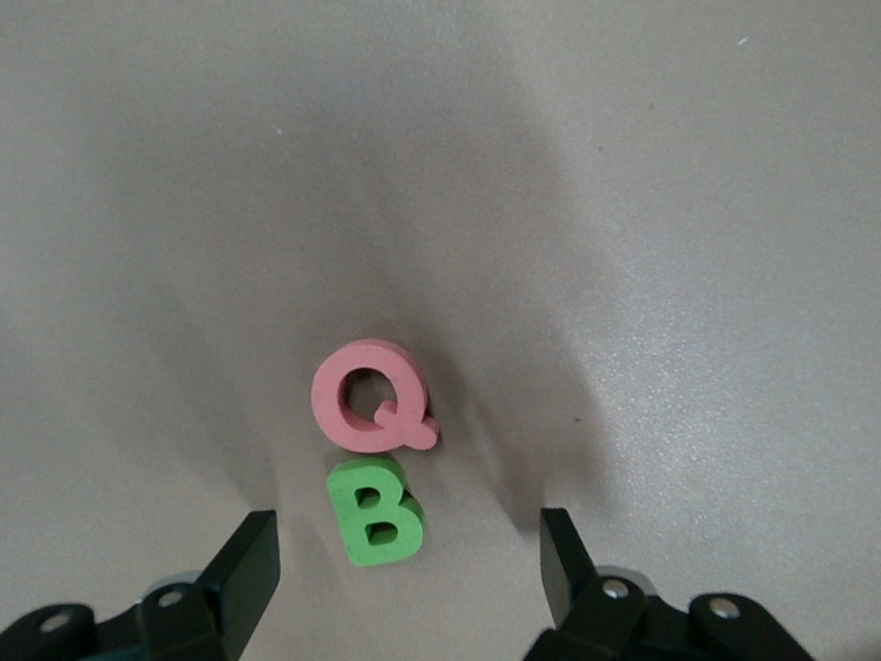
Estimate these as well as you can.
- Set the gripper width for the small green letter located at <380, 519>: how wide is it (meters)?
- 0.023 m.
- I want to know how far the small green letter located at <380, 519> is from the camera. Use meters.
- 0.156 m.
